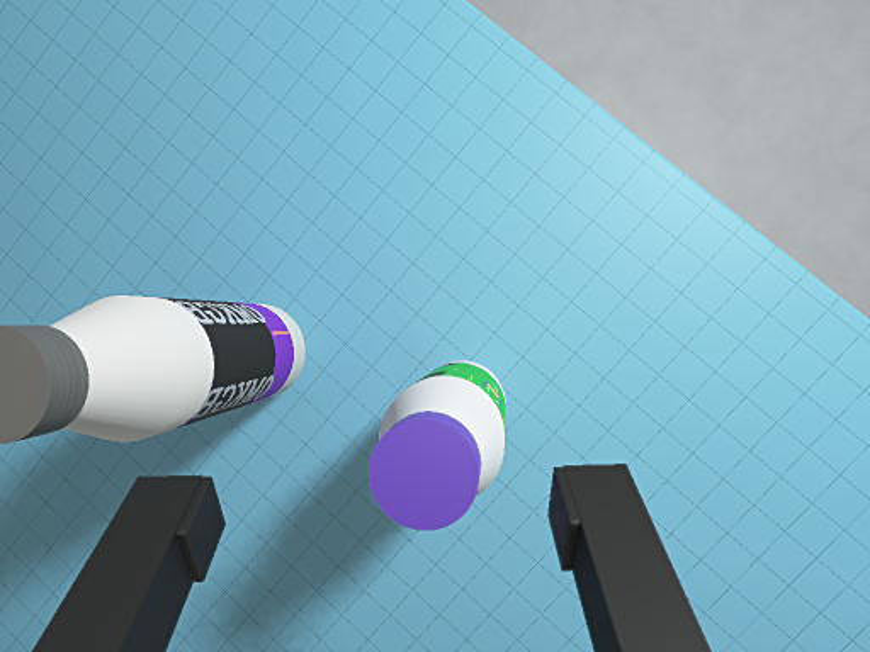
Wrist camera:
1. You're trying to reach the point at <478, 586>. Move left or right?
From what I can see, right.
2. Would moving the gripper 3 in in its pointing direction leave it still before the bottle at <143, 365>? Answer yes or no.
no
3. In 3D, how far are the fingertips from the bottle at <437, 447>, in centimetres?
Estimated at 3 cm.
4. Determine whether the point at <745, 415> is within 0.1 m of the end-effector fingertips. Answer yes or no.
no
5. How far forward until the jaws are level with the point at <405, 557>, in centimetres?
Around 10 cm to go.
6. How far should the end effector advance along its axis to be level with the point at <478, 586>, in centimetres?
Roughly 9 cm ahead of the tips.
